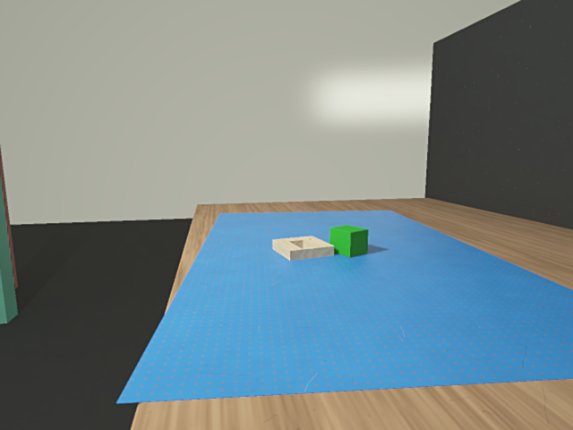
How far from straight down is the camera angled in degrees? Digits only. 81
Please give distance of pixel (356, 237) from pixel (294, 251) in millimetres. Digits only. 87
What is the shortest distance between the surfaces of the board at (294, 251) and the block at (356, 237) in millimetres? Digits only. 4
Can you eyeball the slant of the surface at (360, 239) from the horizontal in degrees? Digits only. 90
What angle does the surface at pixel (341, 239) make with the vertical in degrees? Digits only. 0
